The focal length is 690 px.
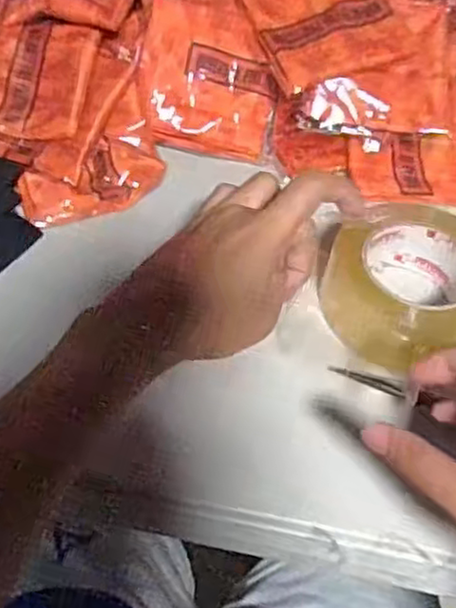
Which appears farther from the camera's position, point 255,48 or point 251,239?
point 255,48

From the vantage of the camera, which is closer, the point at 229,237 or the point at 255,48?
the point at 229,237

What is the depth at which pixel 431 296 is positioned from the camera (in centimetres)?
54.7

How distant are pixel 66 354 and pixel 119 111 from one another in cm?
27.1

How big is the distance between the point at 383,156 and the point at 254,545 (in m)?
0.354

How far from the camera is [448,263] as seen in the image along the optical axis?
534 mm

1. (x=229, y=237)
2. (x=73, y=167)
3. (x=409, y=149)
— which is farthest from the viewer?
(x=409, y=149)

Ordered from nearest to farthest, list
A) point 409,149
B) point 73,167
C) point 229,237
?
point 229,237, point 73,167, point 409,149

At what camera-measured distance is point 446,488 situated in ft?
1.095

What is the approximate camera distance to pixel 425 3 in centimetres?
66.0

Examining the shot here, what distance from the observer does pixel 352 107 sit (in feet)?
1.935

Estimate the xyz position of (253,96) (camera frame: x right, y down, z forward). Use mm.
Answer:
(21, -181, 599)

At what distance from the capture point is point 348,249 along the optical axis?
49.2 centimetres

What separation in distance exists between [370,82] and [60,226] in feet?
0.940

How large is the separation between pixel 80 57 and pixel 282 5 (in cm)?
17.9

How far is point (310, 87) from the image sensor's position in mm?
570

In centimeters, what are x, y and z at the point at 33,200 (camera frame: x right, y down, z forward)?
(-15.7, -8.4, 54.3)

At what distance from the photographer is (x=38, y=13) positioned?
1.920ft

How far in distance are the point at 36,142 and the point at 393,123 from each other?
30.1cm

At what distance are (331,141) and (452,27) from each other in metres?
0.160

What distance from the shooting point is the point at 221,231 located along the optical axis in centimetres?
39.6

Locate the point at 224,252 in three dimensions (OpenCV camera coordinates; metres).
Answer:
(-0.003, -0.030, 0.395)
